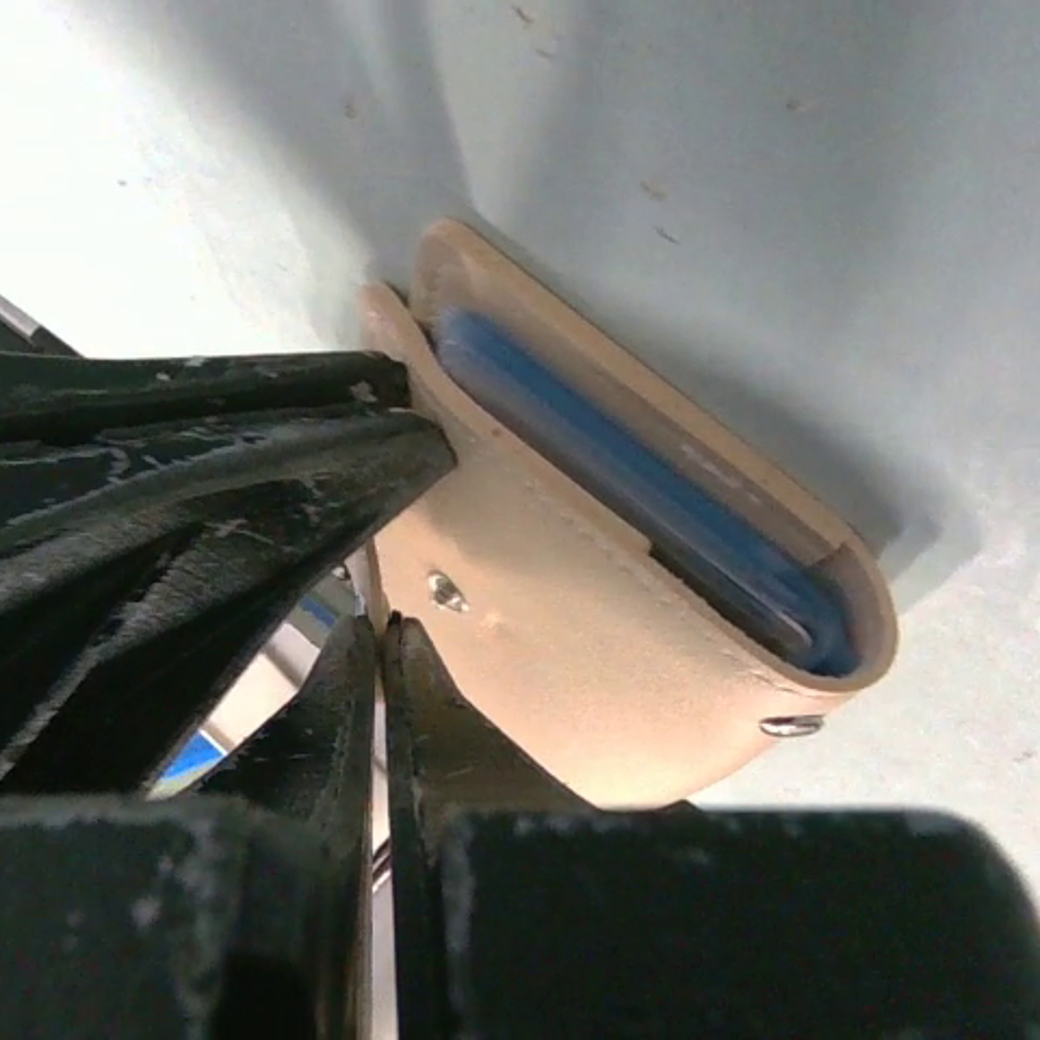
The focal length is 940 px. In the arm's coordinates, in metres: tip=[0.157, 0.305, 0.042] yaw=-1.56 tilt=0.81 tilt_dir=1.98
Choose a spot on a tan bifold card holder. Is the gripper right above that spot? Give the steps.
Tan bifold card holder: at (599, 659)
Going straight down, the gripper lands at: (428, 587)
Gap right in the picture ~ 0.028 m
Gap up in the picture ~ 0.022 m (measured parallel to the ground, though from here the point appears below the landing spot)
Picture right, in the arm's axes = (cos(yaw), sin(yaw)) = (cos(-1.56), sin(-1.56)) = (0.011, -1.000)
Picture up, in the arm's axes = (-sin(yaw), cos(yaw)) = (1.000, 0.011)
Move = gap right * picture right + gap up * picture up = 0.028 * (0.011, -1.000) + 0.022 * (1.000, 0.011) = (0.022, -0.028) m
Goal = tip + move = (0.157, 0.305) + (0.022, -0.028) = (0.179, 0.277) m
Length of the move = sqrt(0.022**2 + (-0.028)**2) = 0.036 m
Lined up (within 0.02 m)? 0.036 >= 0.02, so no
